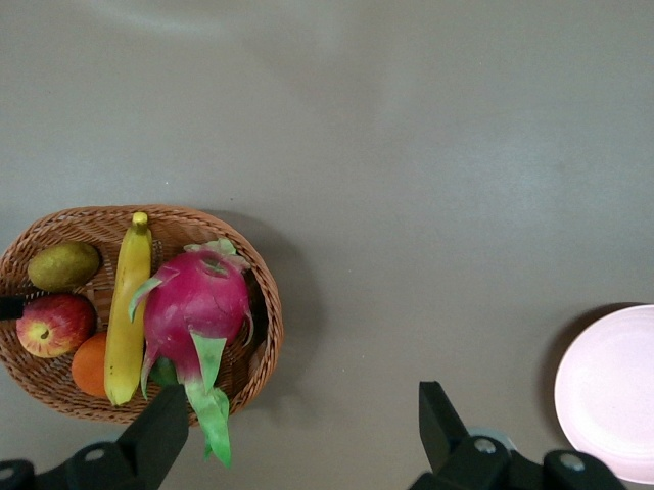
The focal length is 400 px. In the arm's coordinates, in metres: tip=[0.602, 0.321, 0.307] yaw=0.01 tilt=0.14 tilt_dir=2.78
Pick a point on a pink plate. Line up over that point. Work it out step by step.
Pink plate: pixel (605, 377)
Going straight down, the gripper lands at: (352, 280)
Error right in the image ≈ 0.280 m
Error up in the image ≈ -0.105 m
Image right, in the arm's axes = (cos(yaw), sin(yaw)) = (cos(0.01), sin(0.01)) = (1.000, 0.010)
Image up, in the arm's axes = (-sin(yaw), cos(yaw)) = (-0.010, 1.000)
Move = error right × image right + error up × image up = 0.280 × (1.000, 0.010) + (-0.105) × (-0.010, 1.000) = (0.281, -0.102) m
Goal = tip + move = (0.602, 0.321) + (0.281, -0.102) = (0.883, 0.219) m
Length of the move = √(0.281² + (-0.102)²) = 0.299 m
Already lined up (within 0.02 m)? 0.299 ≥ 0.02, so no
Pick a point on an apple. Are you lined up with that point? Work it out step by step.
Apple: pixel (57, 322)
Going straight down, the gripper lands at: (352, 280)
Error right in the image ≈ -0.325 m
Error up in the image ≈ -0.041 m
Image right, in the arm's axes = (cos(yaw), sin(yaw)) = (cos(0.01), sin(0.01)) = (1.000, 0.010)
Image up, in the arm's axes = (-sin(yaw), cos(yaw)) = (-0.010, 1.000)
Move = error right × image right + error up × image up = -0.325 × (1.000, 0.010) + (-0.041) × (-0.010, 1.000) = (-0.325, -0.044) m
Goal = tip + move = (0.602, 0.321) + (-0.325, -0.044) = (0.277, 0.277) m
Length of the move = √((-0.325)² + (-0.044)²) = 0.328 m
Lined up (within 0.02 m)? 0.328 ≥ 0.02, so no
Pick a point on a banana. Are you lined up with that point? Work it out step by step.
Banana: pixel (124, 354)
Going straight down, the gripper lands at: (352, 280)
Error right in the image ≈ -0.229 m
Error up in the image ≈ -0.066 m
Image right, in the arm's axes = (cos(yaw), sin(yaw)) = (cos(0.01), sin(0.01)) = (1.000, 0.010)
Image up, in the arm's axes = (-sin(yaw), cos(yaw)) = (-0.010, 1.000)
Move = error right × image right + error up × image up = -0.229 × (1.000, 0.010) + (-0.066) × (-0.010, 1.000) = (-0.228, -0.068) m
Goal = tip + move = (0.602, 0.321) + (-0.228, -0.068) = (0.374, 0.253) m
Length of the move = √((-0.228)² + (-0.068)²) = 0.238 m
Lined up (within 0.02 m)? 0.238 ≥ 0.02, so no
